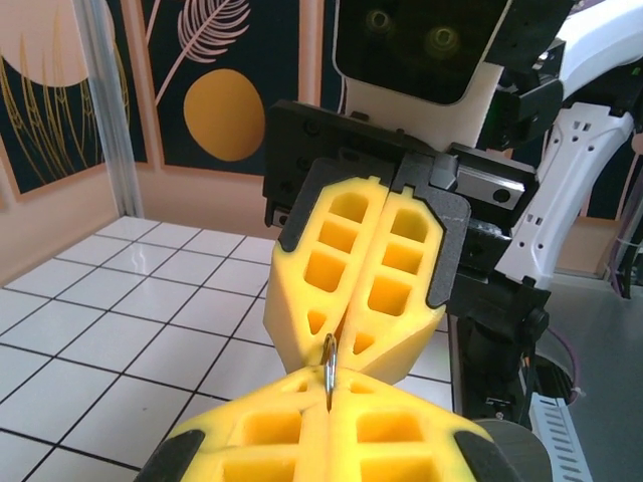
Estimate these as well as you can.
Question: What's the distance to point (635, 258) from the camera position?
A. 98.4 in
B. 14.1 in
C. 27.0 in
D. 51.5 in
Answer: C. 27.0 in

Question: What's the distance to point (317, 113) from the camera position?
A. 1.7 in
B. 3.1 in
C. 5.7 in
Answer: C. 5.7 in

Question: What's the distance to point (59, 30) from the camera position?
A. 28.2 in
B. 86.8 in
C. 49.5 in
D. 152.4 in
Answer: A. 28.2 in

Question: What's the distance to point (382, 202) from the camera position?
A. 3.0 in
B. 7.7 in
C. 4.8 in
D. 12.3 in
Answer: C. 4.8 in

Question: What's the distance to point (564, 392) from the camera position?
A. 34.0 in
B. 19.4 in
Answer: B. 19.4 in

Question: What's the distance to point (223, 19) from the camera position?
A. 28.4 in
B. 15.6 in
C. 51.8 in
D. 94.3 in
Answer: A. 28.4 in

